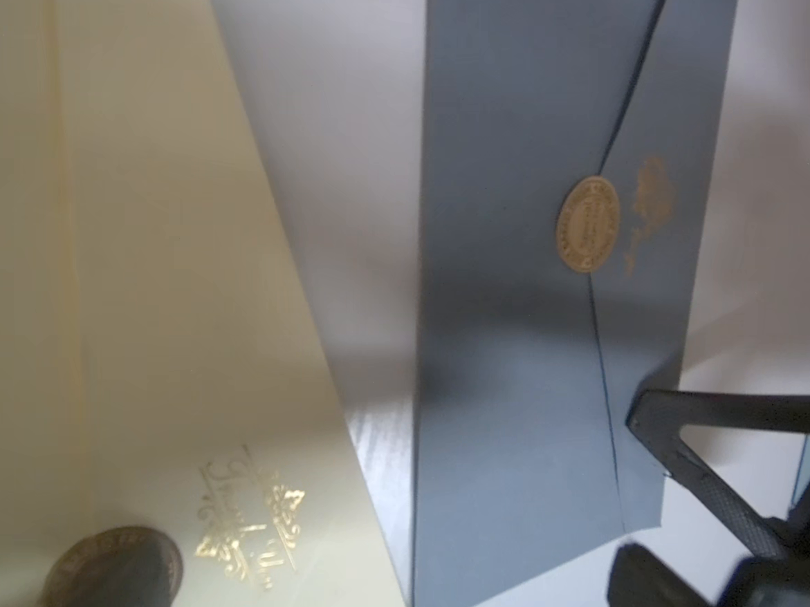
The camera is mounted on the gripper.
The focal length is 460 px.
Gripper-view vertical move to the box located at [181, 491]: no box in view
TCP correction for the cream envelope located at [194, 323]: left: 1.6 inches, up: 1.7 inches
